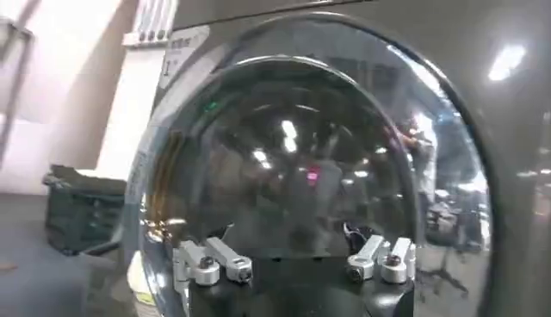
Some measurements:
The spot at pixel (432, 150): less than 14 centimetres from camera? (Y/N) N
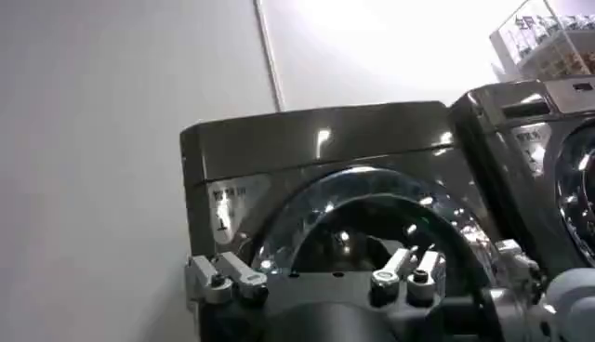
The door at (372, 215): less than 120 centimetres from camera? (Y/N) Y
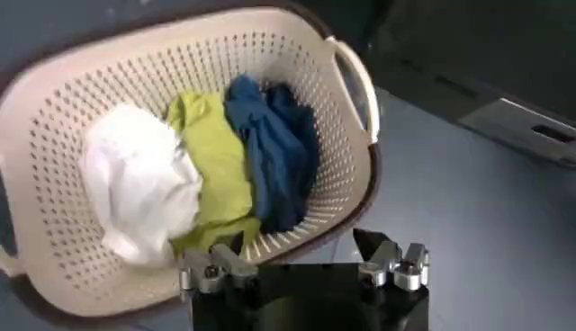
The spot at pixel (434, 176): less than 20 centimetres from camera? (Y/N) N
